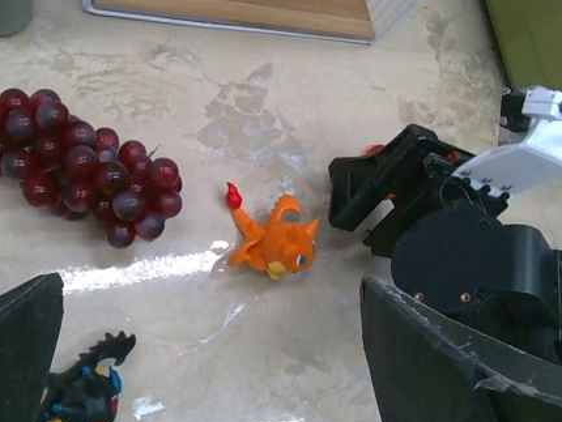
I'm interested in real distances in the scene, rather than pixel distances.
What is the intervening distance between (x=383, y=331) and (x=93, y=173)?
23.4 cm

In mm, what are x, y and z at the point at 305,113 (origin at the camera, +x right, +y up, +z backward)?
(22, 93, -484)

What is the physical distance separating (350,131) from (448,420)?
42.9 centimetres

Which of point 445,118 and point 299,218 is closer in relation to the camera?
point 299,218

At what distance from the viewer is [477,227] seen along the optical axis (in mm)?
255

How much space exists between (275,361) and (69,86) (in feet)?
0.874

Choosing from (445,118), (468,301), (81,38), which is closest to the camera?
(468,301)

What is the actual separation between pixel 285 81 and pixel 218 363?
264 millimetres

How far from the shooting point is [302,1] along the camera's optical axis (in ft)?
1.666

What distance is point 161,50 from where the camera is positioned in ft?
1.414

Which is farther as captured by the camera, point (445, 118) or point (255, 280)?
point (445, 118)

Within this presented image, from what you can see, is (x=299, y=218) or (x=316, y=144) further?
(x=316, y=144)

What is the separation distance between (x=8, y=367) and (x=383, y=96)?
489 mm

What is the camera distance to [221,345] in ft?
1.246

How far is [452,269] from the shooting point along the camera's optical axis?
25.3cm

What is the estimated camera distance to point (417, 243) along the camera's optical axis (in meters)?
0.271

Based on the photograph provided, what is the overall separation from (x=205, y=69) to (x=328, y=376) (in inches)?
11.03

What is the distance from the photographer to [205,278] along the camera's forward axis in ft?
1.277

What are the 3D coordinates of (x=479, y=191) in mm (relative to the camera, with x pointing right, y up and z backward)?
(135, 14, -360)

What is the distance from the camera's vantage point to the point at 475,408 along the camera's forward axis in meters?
0.083

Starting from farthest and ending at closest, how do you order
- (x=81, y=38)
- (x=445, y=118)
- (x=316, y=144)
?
(x=445, y=118)
(x=316, y=144)
(x=81, y=38)

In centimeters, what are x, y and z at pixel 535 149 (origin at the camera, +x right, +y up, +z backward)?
(15.2, 3.7, -31.8)

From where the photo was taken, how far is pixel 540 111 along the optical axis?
0.317 metres
